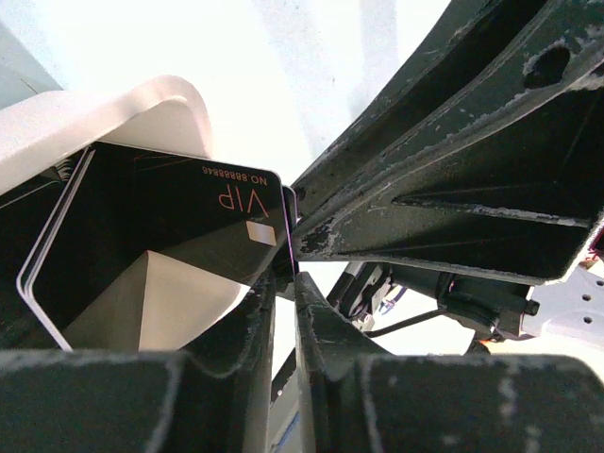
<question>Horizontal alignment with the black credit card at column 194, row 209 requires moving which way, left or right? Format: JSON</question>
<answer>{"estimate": "left"}</answer>
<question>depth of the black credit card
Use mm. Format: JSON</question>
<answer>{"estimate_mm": 147}</answer>
